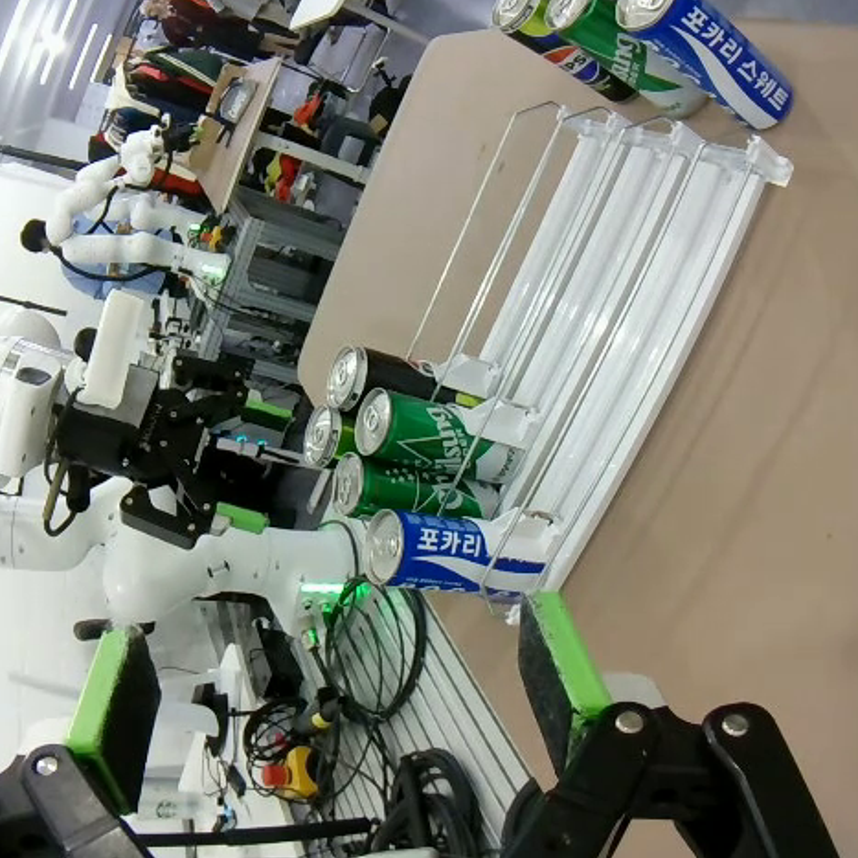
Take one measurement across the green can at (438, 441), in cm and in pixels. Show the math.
Physical span ≈ 5.2 cm
Opposite edges: (431, 471), (447, 405)
Span in pixels = √((447 - 431)² + (471 - 405)²) = 68 px
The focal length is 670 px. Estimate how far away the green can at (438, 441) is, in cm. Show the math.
Distance = focal length · physical span / span in pixels = 670 · 5.2 / 68 = 51.2 cm
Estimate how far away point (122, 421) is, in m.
0.431
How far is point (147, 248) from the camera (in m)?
2.425
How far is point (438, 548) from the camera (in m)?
0.440
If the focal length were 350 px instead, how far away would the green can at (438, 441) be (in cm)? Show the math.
Distance = focal length · physical span / span in pixels = 350 · 5.2 / 68 = 26.8 cm
